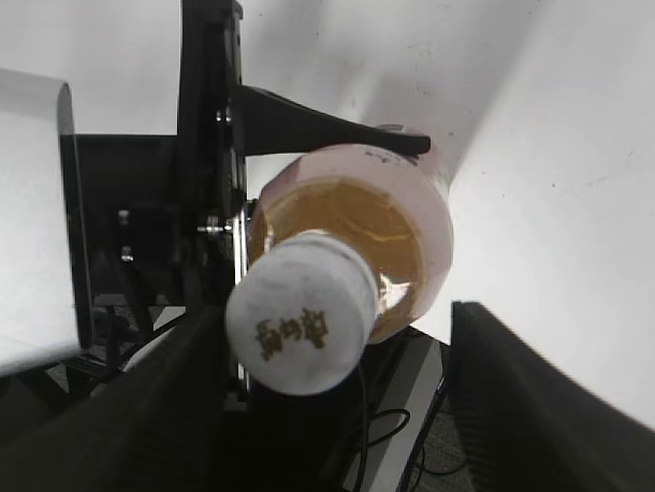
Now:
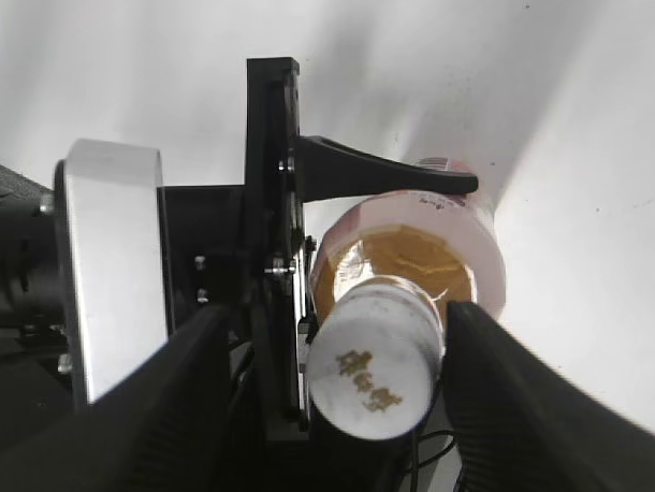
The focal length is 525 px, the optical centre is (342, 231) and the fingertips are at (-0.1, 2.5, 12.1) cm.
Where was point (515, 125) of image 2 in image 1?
[476, 95]
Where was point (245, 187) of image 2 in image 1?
[177, 138]
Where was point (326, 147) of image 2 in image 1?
[268, 97]
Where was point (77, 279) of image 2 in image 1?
out of view
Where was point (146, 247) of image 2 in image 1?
[47, 189]
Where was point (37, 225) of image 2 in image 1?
out of view
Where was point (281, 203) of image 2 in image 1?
[218, 156]
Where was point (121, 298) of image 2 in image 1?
[17, 246]
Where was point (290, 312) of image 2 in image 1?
[230, 277]
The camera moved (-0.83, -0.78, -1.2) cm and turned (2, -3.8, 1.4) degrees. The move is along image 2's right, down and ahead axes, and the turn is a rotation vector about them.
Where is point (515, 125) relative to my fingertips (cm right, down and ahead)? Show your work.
Same point in image 1: (476, 95)
Lens distortion: small, but the shift is too small to rely on once the turn is undone
Depth ≈ 30.8 cm
Right of the camera = (x − centre x) × depth ÷ focal length = (515 − 342) × 30.8 ÷ 525 = 10.1 cm
Down from the camera = (y − centre y) × depth ÷ focal length = (125 − 231) × 30.8 ÷ 525 = -6.2 cm
Offset = (right, down, depth) − fingertips = (10.1, -6.2, 30.8) − (-0.1, 2.5, 12.1) = (10.2, -8.7, 18.7) cm
Between the fingers? no
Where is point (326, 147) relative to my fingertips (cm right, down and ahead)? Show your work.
Same point in image 1: (268, 97)
Lens distortion: small
Without the rotation = (268, 97) rotated by (-2, 3.8, -1.4) degrees = (301, 119)
Shift in y = 119 − 147 = -28 px
Pixels from centre = 119 − 231 = -112 px
Depth = (focal length × move down − pixels from centre × move ahead) ÷ shift = (525 × (-0.78) − (-112) × (-1.2)) ÷ (-28) = (-409.5 − 134.4) ÷ (-28) = -543.9 ÷ (-28) = 19.4 cm
Right of the camera = (x − centre x) × depth ÷ focal length = (326 − 342) × 19.4 ÷ 525 = -0.6 cm
Down from the camera = (y − centre y) × depth ÷ focal length = (147 − 231) × 19.4 ÷ 525 = -3.1 cm
Offset = (right, down, depth) − fingertips = (-0.6, -3.1, 19.4) − (-0.1, 2.5, 12.1) = (-0.5, -5.6, 7.3) cm
Between the fingers? no
